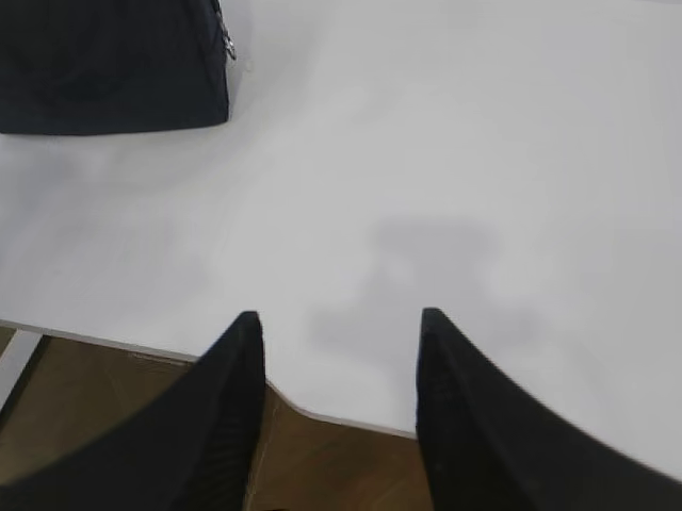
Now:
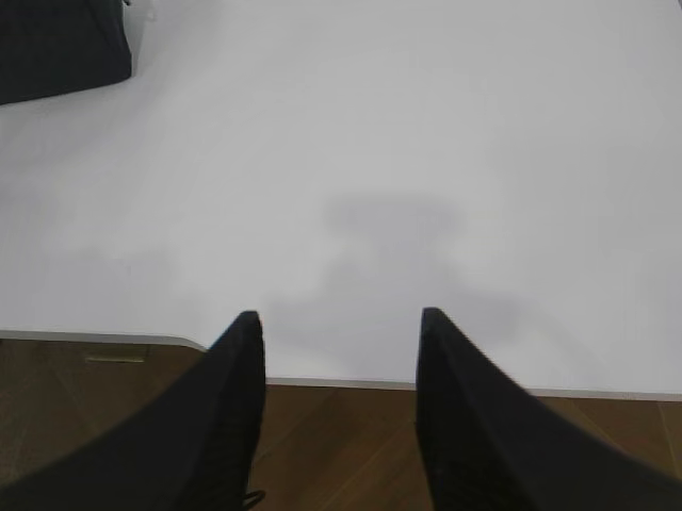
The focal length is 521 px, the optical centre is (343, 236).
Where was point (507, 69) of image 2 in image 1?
[572, 151]
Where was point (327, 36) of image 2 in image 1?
[405, 101]
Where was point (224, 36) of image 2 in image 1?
[312, 92]
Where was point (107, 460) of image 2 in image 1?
on the gripper
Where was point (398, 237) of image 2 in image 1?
[451, 300]
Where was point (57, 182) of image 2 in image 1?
[156, 210]
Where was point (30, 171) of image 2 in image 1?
[134, 197]
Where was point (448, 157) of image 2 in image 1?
[506, 229]
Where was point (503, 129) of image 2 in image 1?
[561, 209]
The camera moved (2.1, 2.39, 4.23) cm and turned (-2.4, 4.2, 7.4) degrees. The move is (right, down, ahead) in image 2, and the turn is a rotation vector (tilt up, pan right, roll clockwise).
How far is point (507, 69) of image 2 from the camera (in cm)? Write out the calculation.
Same point in image 1: (572, 151)
Lens distortion: small
With the camera's turn undone = (572, 151) rotated by (2.4, -4.2, -7.4) degrees = (516, 105)
Disparity in y = 105 - 69 = 36 px
Pixels from centre = 105 - 236 = -131 px
Depth = (focal length · move down - pixels from centre · move ahead) / disparity = (521 · 2.39 - (-131) · 4.23) / 36 = (1245.19 - (-554.13)) / 36 = 1799.32 / 36 = 50.0 cm
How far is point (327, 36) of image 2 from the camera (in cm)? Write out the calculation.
Same point in image 1: (405, 101)
Lens distortion: small
With the camera's turn undone = (405, 101) rotated by (2.4, -4.2, -7.4) degrees = (348, 74)
Disparity in y = 74 - 36 = 38 px
Pixels from centre = 74 - 236 = -162 px
Depth = (focal length · move down - pixels from centre · move ahead) / disparity = (521 · 2.39 - (-162) · 4.23) / 38 = (1245.19 - (-685.26)) / 38 = 1930.45 / 38 = 50.8 cm
